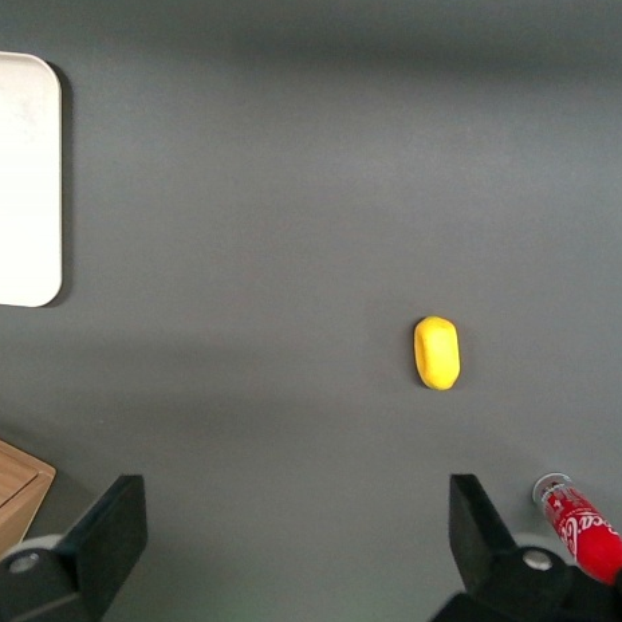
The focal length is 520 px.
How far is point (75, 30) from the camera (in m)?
0.532
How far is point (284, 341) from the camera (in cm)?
59.3
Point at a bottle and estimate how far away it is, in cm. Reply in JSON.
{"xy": [593, 542], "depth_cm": 49.9}
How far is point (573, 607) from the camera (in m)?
0.089
